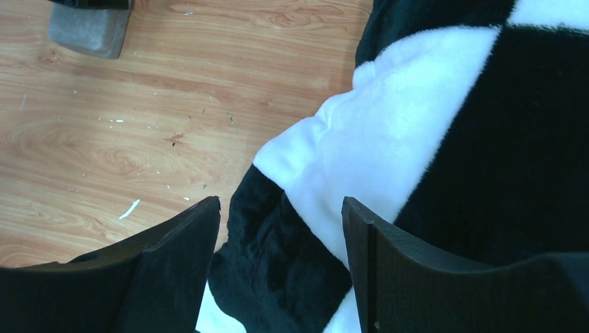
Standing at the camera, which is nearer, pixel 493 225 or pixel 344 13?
pixel 493 225

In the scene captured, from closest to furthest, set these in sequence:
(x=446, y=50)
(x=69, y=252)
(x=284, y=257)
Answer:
(x=446, y=50), (x=284, y=257), (x=69, y=252)

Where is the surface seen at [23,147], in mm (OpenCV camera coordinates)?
(-333, -22, 367)

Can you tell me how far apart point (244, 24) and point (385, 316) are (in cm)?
34.3

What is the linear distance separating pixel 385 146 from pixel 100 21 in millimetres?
338

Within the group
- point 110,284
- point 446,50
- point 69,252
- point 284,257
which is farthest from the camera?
point 69,252

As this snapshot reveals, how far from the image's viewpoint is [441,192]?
149 millimetres

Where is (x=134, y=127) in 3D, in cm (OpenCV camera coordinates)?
(-18.7, -4.5, 35.3)

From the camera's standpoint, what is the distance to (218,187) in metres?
0.340

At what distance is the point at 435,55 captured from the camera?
0.525 feet

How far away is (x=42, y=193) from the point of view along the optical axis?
14.27 inches

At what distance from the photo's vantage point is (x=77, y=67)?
0.364 meters

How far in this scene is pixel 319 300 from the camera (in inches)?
7.06

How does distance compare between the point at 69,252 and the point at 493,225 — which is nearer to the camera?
the point at 493,225

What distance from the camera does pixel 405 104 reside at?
0.167 m

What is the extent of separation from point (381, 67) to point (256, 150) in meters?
0.169

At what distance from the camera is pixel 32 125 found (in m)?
0.367

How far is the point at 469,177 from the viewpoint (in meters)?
0.142

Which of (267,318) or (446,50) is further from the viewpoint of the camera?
(267,318)

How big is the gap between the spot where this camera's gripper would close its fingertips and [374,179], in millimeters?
61

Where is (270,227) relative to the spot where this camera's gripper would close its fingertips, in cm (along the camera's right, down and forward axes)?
(-1.1, 3.0, 8.9)

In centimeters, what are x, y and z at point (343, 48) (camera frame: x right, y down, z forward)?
(5.8, -12.9, 33.2)

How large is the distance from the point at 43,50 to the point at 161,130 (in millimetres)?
189

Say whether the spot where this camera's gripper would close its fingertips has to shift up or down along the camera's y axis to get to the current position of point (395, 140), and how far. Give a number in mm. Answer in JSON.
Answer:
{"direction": "up", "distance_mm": 33}

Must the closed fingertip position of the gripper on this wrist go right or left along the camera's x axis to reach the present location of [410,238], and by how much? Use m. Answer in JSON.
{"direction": "right", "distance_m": 0.043}

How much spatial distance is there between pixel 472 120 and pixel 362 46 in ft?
0.456

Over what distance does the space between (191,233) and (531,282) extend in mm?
96
